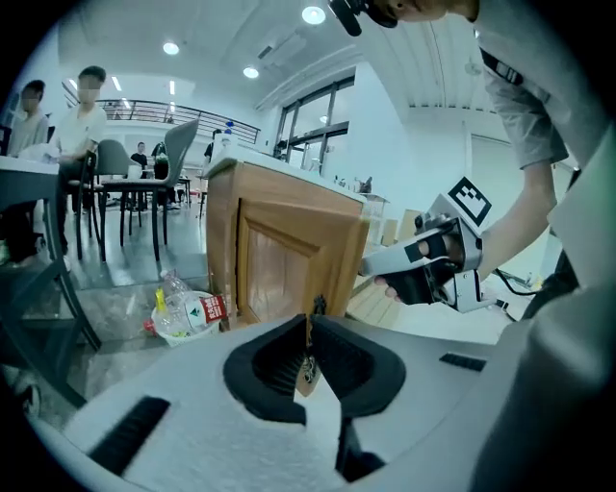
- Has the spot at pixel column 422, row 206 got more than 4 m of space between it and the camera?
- no
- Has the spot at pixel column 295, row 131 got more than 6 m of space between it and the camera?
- no
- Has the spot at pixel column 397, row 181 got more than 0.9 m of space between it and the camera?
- yes
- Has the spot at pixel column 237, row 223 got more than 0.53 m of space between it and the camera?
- no
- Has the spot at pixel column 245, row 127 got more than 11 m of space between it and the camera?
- no
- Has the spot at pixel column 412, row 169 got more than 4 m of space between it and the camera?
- no
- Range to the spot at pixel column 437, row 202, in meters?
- 0.15 m
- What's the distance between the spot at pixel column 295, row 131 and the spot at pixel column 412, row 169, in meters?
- 4.02 m
